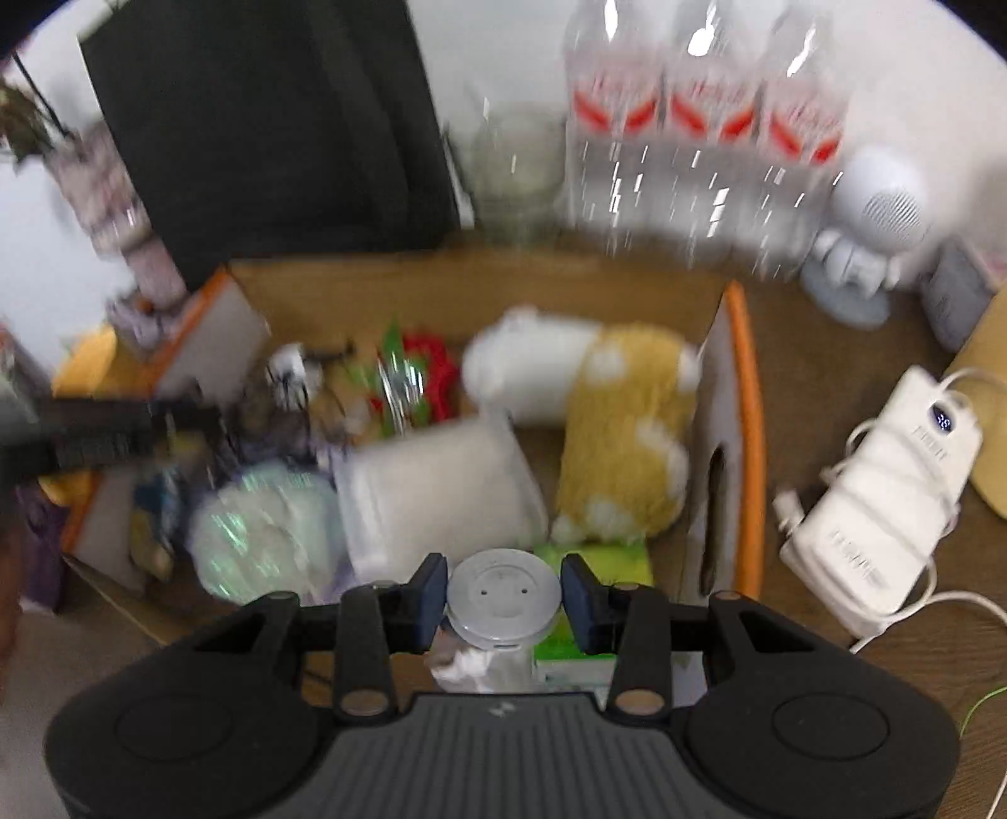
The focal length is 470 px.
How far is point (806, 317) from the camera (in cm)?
28.1
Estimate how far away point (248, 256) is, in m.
0.322
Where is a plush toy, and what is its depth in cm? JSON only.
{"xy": [624, 476], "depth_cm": 18.1}
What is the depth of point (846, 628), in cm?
17.5
